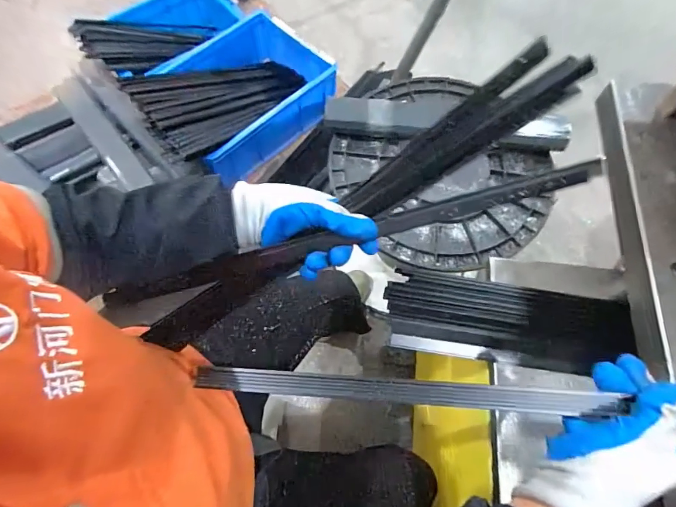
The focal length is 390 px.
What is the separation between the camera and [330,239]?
406mm

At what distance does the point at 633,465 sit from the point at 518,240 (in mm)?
609

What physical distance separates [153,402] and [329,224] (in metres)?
0.220

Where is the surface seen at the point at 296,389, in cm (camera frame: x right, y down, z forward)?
(-3.5, 11.4, 32.4)

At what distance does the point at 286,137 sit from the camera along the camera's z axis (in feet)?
3.916

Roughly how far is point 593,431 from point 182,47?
4.527 ft

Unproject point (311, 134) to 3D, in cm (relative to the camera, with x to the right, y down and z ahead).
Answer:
(-8.5, -37.7, 123.3)

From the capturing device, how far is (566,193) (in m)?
1.221

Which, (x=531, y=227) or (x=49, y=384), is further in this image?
(x=531, y=227)

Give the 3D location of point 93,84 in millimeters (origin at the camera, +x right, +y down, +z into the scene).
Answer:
(-714, -494, 1141)

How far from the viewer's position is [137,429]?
0.753 ft

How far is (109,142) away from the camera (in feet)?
3.705

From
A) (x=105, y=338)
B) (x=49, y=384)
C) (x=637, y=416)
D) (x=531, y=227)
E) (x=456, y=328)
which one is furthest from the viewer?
(x=531, y=227)

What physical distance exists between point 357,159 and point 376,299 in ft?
1.658

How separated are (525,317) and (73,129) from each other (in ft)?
4.140

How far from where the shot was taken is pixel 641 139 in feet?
1.559

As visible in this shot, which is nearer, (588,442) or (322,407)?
(588,442)

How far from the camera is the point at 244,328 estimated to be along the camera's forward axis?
1.807ft

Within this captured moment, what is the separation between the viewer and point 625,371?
11.89 inches

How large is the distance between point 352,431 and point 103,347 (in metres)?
0.938

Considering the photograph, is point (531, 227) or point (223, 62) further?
point (223, 62)

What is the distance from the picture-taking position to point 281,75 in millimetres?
1250

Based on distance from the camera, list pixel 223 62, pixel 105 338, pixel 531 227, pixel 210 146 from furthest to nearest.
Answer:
pixel 223 62
pixel 210 146
pixel 531 227
pixel 105 338
